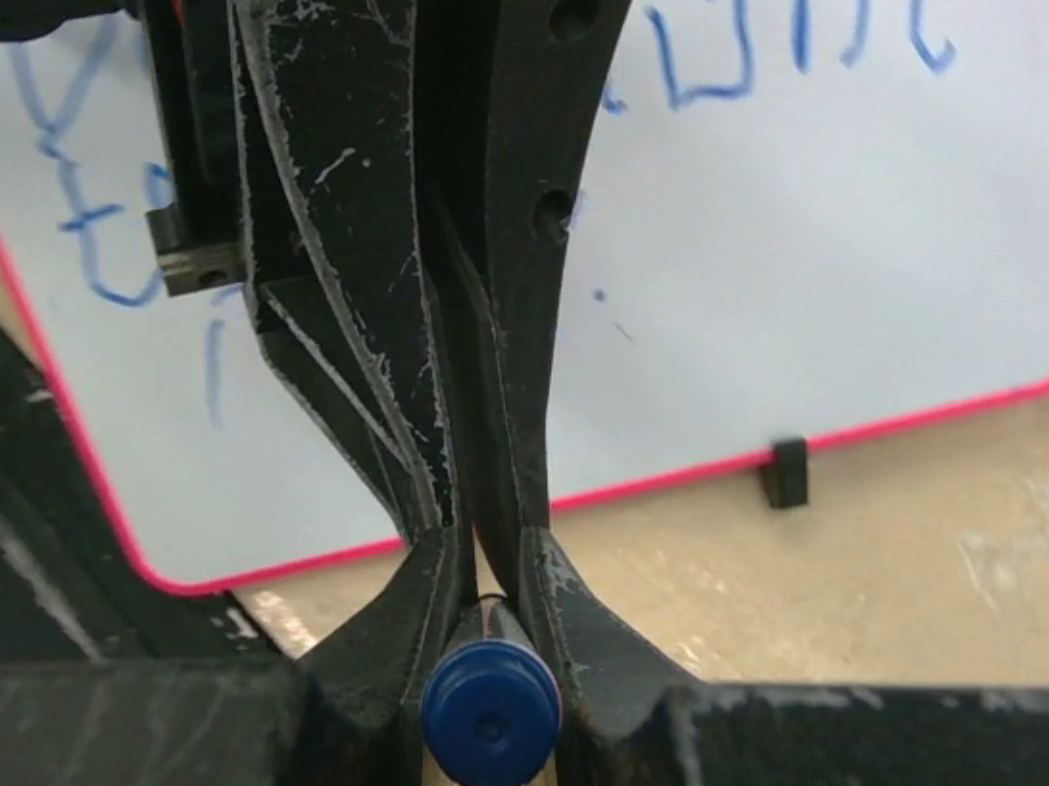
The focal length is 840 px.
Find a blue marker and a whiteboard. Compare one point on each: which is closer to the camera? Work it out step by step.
Blue marker: pixel (488, 708), depth ~ 6.8 cm
Whiteboard: pixel (829, 271), depth ~ 32.0 cm
Depths: 6.8 < 32.0
Answer: blue marker
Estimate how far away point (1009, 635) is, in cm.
34.4
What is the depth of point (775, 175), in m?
0.309
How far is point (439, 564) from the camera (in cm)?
11.9
